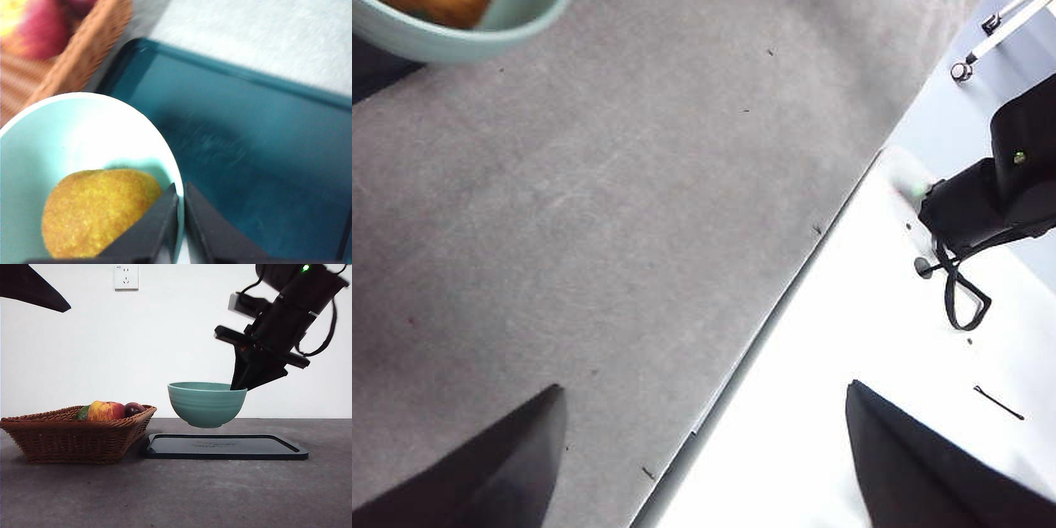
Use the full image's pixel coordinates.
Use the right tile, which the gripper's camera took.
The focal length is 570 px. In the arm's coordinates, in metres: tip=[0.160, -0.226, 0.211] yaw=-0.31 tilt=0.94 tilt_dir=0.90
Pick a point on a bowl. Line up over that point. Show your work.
Bowl: at (535, 13)
Where the gripper would land: (535, 495)
Offset right in the image ≈ -0.047 m
Offset up in the image ≈ 0.212 m
Image right, in the arm's axes = (cos(yaw), sin(yaw)) = (cos(-0.31), sin(-0.31)) = (0.952, -0.305)
Image up, in the arm's axes = (-sin(yaw), cos(yaw)) = (0.305, 0.952)
Move = offset right · image right + offset up · image up = -0.047 · (0.952, -0.305) + 0.212 · (0.305, 0.952) = (0.020, 0.216) m
New position = tip + move = (0.160, -0.226) + (0.020, 0.216) = (0.180, -0.010) m
Length of the move = √(0.020² + 0.216²) = 0.217 m
Lined up to begin with (within 0.02 m)? 0.217 ≥ 0.02, so no
